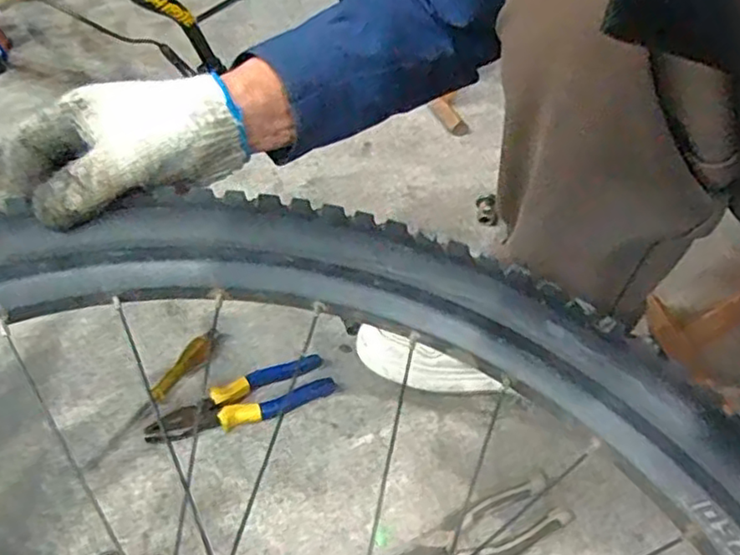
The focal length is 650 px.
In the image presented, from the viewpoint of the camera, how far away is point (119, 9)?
1.313 m

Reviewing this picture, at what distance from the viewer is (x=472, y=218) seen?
35.61 inches

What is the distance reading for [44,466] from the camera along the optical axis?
0.597m

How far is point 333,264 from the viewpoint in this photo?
1.275 ft

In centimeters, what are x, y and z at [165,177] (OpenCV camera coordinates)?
(-12.0, -5.9, 37.7)

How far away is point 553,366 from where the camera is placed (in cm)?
37.5

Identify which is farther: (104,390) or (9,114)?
(9,114)

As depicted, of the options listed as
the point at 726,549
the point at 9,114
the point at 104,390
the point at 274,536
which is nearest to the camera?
the point at 726,549

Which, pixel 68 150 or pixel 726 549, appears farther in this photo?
pixel 68 150

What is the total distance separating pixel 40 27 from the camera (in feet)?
4.121

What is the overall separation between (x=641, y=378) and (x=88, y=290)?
310mm

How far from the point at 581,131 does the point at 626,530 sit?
413mm

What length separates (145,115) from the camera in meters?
0.373

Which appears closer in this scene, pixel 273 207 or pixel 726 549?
pixel 726 549

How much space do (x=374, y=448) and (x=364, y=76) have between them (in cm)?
36.4

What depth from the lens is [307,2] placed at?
1.415 metres

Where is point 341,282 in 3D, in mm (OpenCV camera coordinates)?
(-17, 3, 387)

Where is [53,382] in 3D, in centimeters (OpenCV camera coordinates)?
(-33.2, 11.0, 66.4)

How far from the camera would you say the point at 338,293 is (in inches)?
15.23

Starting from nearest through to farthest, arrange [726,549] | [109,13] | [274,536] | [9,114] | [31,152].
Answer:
1. [726,549]
2. [31,152]
3. [274,536]
4. [9,114]
5. [109,13]

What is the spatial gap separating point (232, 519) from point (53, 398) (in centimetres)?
23.5

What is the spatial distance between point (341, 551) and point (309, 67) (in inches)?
15.62

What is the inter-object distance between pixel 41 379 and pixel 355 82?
471 millimetres
